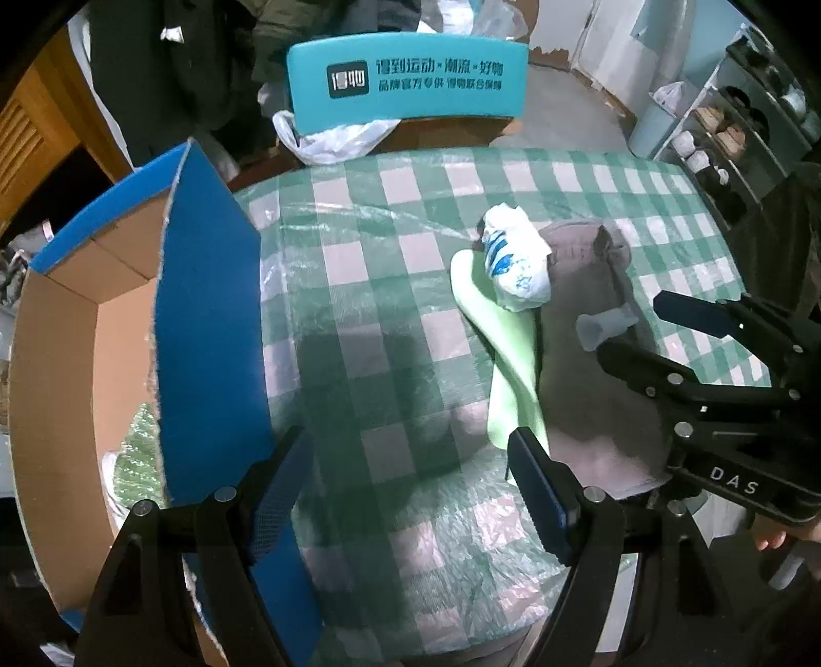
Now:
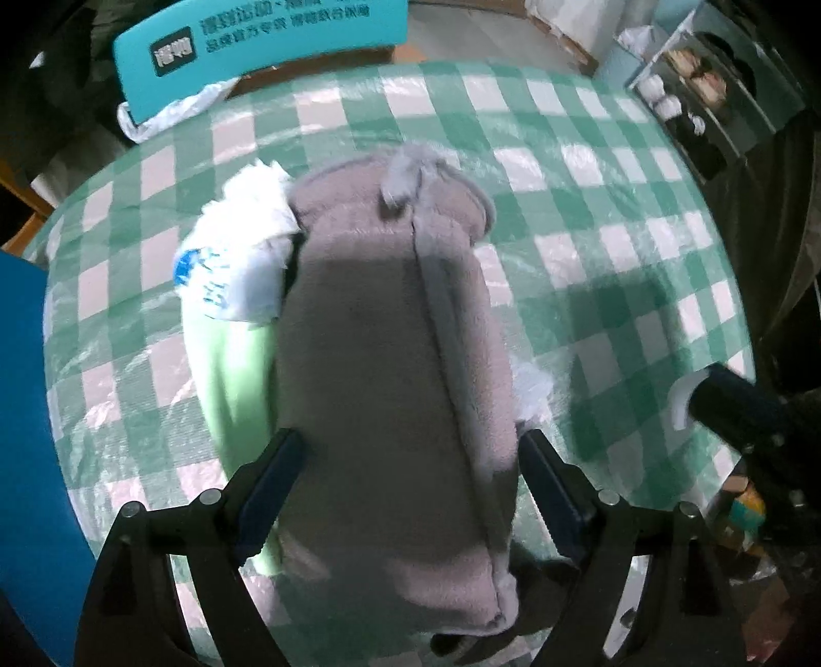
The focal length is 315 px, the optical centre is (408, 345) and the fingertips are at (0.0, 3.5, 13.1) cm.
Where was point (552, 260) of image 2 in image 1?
[648, 290]
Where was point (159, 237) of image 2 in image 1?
[415, 236]
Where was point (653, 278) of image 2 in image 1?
[699, 302]
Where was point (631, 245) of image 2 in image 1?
[686, 281]
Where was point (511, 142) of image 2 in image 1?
[621, 214]
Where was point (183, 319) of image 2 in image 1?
[458, 299]
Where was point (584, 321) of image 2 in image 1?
[667, 325]
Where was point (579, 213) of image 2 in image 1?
[658, 262]
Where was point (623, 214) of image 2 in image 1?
[681, 262]
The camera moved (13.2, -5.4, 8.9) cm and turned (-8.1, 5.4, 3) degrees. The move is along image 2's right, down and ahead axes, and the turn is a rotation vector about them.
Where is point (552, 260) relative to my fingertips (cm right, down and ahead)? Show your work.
In image 1: (648, 290)
Lens distortion: too large to triangulate
Estimated depth ~ 17.7 cm
Right of the camera ~ 9.0 cm
Down from the camera ~ -5.3 cm
From the fingertips = (right, down, depth) - fingertips = (9.0, -5.3, 17.7) - (0.0, 3.5, 13.1) = (9.0, -8.8, 4.6) cm
Is that point where the fingertips would close? no
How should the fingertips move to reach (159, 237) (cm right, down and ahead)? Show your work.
In image 1: (415, 236)
Lens distortion: too large to triangulate
Estimated depth ~ 13.9 cm
Right of the camera ~ -15.3 cm
Down from the camera ~ -6.6 cm
From the fingertips = (right, down, depth) - fingertips = (-15.3, -6.6, 13.9) - (0.0, 3.5, 13.1) = (-15.3, -10.1, 0.8) cm
Is that point where the fingertips would close? no
